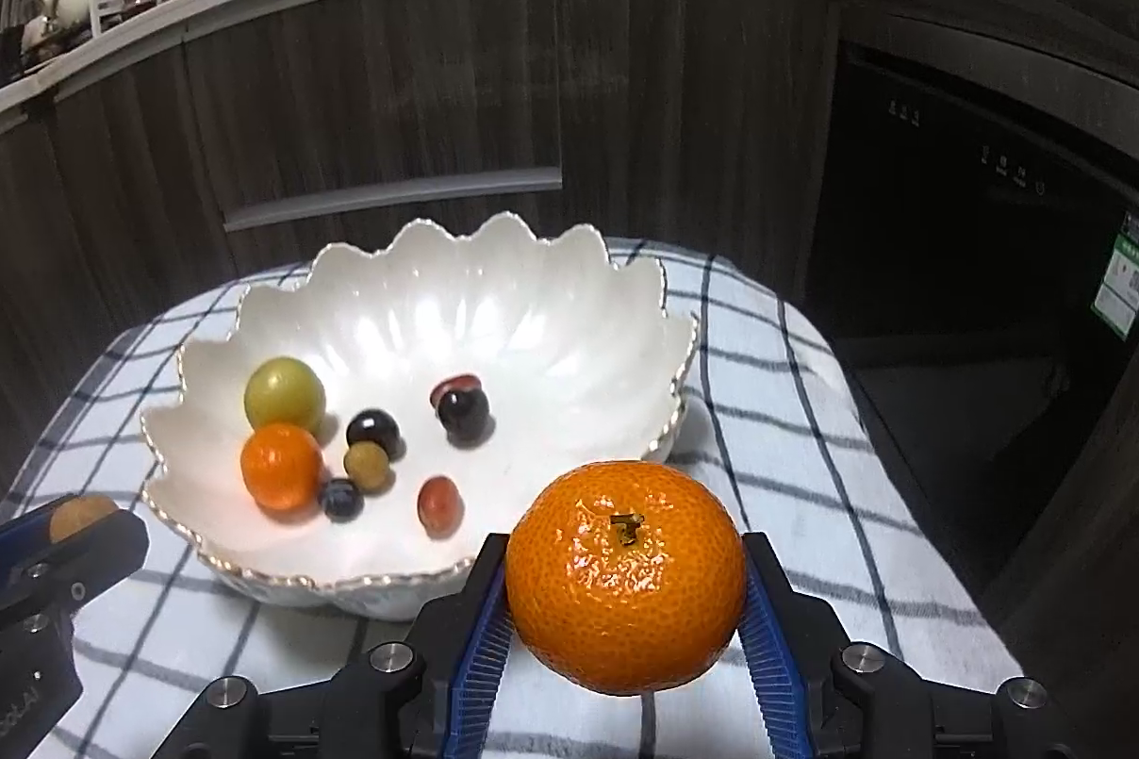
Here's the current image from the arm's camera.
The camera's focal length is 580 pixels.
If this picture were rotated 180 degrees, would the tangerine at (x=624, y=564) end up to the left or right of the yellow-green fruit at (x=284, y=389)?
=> left
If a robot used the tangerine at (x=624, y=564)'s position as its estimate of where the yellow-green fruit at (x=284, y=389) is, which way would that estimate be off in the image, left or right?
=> right
